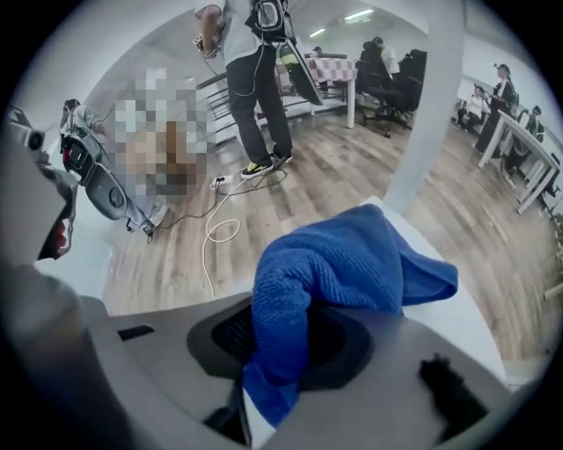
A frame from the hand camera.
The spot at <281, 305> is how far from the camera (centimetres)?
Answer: 6.2 centimetres
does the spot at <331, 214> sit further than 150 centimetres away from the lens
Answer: nope
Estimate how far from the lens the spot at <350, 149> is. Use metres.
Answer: 0.980 metres
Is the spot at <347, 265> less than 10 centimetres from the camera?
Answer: yep
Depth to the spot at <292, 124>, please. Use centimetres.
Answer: 157.4 centimetres
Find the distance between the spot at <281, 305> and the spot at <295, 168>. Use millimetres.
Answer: 1033 millimetres
